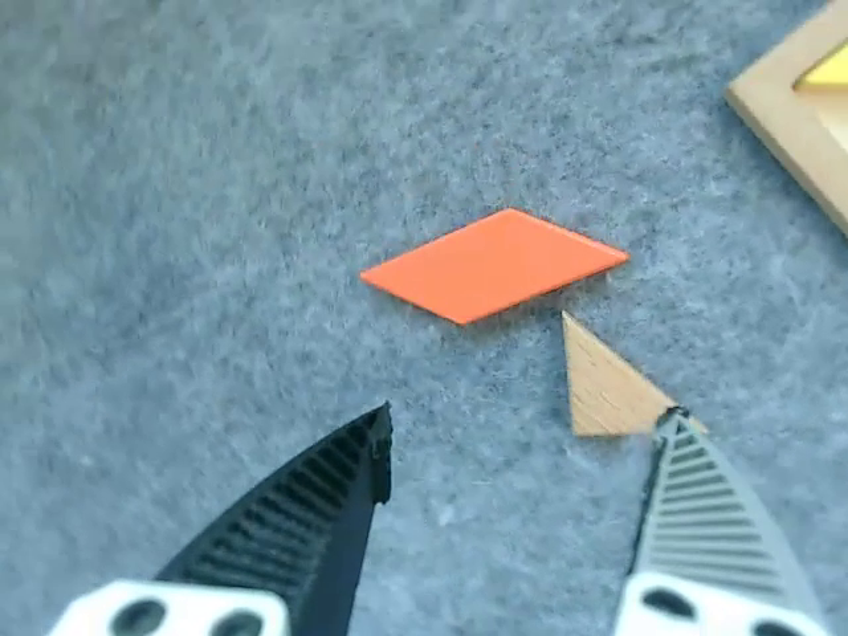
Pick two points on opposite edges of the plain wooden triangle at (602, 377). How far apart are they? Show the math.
True span ≈ 2.2 cm
Endpoints: (571, 416), (620, 356)
Span in pixels = √((620 − 571)² + (416 − 356)²) = 77 px
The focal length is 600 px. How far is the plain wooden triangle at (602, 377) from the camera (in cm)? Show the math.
Depth = focal length × true span ÷ span in pixels = 600 × 2.2 ÷ 77 = 17.1 cm
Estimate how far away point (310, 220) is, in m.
0.191
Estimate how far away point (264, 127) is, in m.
0.192
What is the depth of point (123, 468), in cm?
22.7
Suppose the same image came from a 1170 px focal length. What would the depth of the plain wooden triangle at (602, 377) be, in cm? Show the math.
Depth = focal length × true span ÷ span in pixels = 1170 × 2.2 ÷ 77 = 33.4 cm
